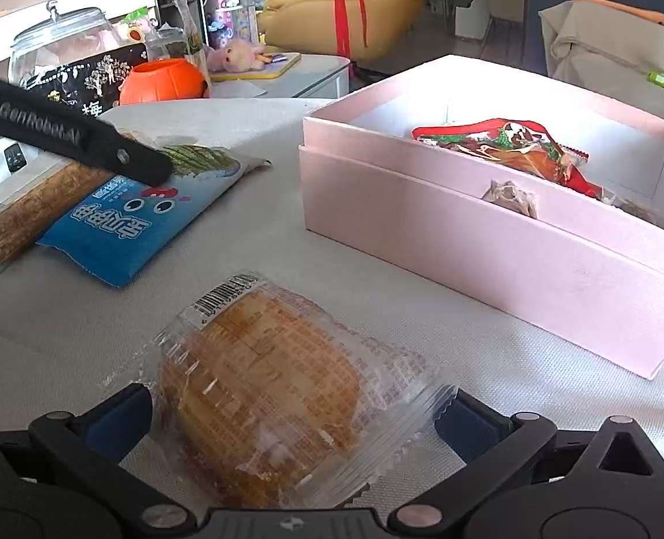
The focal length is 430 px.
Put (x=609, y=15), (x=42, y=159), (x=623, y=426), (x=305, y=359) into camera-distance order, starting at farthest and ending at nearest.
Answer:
(x=609, y=15), (x=42, y=159), (x=305, y=359), (x=623, y=426)

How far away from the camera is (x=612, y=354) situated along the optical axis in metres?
0.16

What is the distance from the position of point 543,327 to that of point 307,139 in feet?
0.46

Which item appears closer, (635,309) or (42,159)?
(635,309)

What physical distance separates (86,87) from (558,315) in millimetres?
803

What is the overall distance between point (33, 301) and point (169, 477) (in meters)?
0.14

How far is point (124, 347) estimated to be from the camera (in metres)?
0.17

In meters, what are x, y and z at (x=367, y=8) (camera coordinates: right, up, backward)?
(0.169, 1.071, -1.537)

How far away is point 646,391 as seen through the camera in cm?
14.6

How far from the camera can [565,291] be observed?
0.16m

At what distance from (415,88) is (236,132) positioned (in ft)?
0.53

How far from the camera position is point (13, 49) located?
0.61 meters

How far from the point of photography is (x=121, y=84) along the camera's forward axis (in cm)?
67.6

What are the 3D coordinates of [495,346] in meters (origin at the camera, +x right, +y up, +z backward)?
(0.070, -0.032, -0.172)

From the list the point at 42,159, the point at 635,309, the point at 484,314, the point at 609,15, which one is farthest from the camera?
the point at 609,15

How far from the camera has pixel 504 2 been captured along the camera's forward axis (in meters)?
2.32

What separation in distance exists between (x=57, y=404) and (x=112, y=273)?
0.259ft

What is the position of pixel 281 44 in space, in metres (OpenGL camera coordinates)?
(-0.203, 0.989, -1.699)

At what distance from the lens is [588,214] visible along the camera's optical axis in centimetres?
13.9

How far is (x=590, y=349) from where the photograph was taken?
0.16 meters

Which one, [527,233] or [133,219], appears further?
[133,219]

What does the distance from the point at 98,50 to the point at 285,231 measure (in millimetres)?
714

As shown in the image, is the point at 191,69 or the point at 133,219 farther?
the point at 191,69
